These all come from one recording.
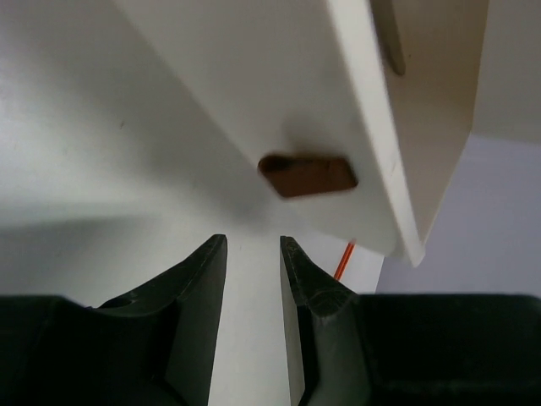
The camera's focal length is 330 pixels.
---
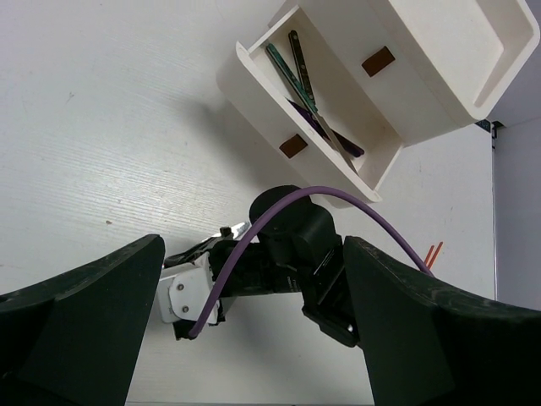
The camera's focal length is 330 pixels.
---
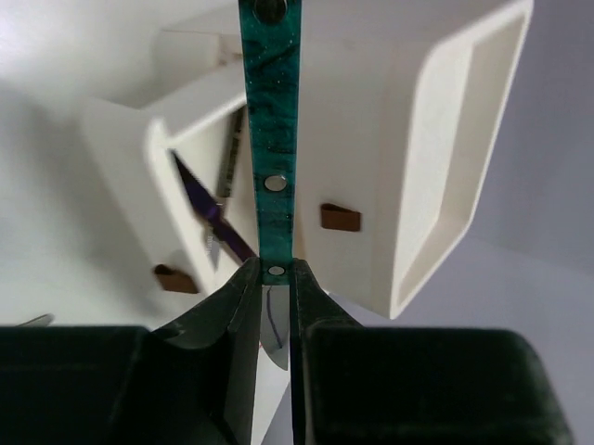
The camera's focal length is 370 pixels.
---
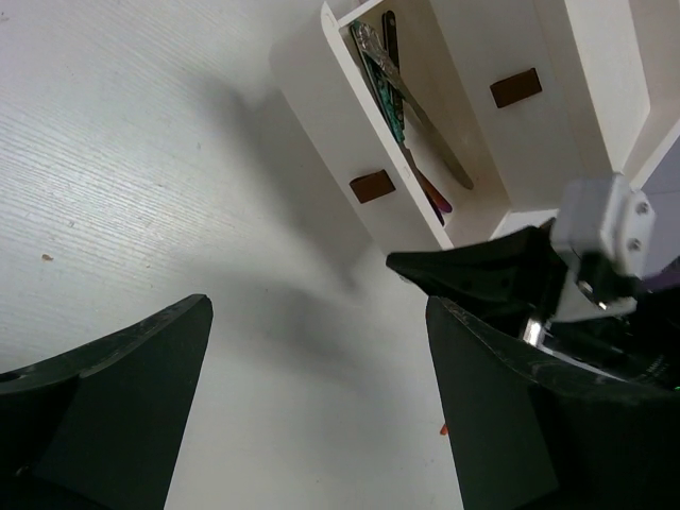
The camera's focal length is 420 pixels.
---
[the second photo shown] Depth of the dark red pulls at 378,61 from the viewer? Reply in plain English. Close to 40.2 cm.
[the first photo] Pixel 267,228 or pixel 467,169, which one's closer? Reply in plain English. Pixel 267,228 is closer to the camera.
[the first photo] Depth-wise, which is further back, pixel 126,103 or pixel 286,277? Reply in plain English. Pixel 126,103 lies farther out.
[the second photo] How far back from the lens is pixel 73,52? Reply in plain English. The depth is 43.2 cm.
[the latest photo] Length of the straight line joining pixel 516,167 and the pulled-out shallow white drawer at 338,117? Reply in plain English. Roughly 19.0 cm in a straight line.
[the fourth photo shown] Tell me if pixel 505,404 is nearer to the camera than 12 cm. Yep.
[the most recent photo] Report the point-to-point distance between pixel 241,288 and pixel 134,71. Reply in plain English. I'd say 20.8 cm.
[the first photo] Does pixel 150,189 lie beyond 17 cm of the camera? Yep.
